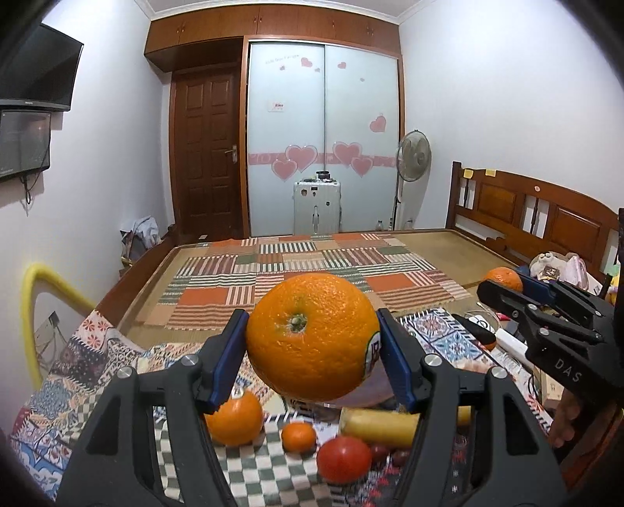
The range from the camera to the bed @ <303, 266> is 1.03 meters.
The distance from the camera to the big orange @ <312, 337> is 0.09 meters.
The camera's distance to the surface at <201, 215> is greater than its distance to the surface at <463, 382> by 2.52 meters.
The z-distance from the camera to the surface at <406, 231> is 1.56 meters.
Between the bed @ <303, 266> and the surface at <328, 337>, the distance is 0.95 meters.
The surface at <244, 197> appears at a camera distance of 2.02 meters.
In this image, the depth of the surface at <190, 156> is roughly 2.32 meters.
Looking through the camera, the surface at <328, 337> is about 0.09 meters away.
